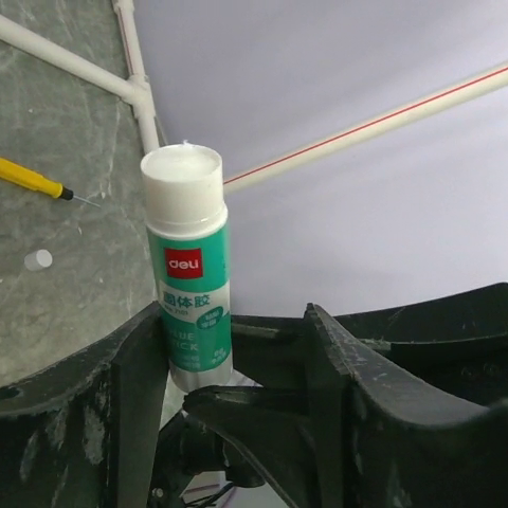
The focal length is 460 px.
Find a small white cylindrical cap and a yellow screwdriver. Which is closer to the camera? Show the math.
Small white cylindrical cap: pixel (181, 166), depth ≈ 10.0 cm
Yellow screwdriver: pixel (4, 168), depth ≈ 48.0 cm
Comparison: 10.0 < 48.0
Closer to the camera: small white cylindrical cap
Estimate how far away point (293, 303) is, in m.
0.855
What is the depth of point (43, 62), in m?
0.586
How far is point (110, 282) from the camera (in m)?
0.593
